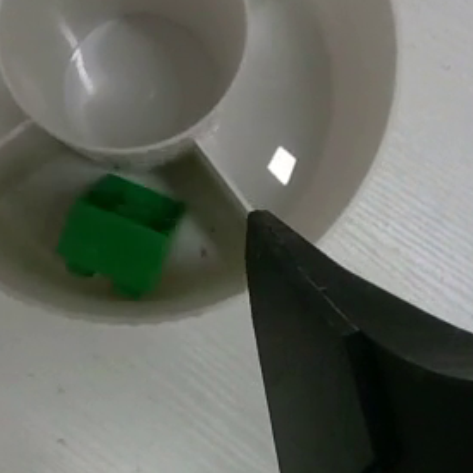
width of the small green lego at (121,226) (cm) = 3.2
